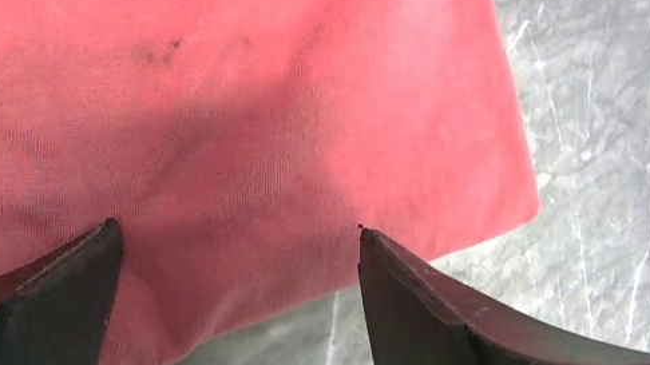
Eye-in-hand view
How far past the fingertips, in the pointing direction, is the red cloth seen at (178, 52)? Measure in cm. around 4.3 cm
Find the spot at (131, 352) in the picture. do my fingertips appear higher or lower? higher
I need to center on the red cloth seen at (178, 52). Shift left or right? left
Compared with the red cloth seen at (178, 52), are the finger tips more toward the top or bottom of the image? bottom
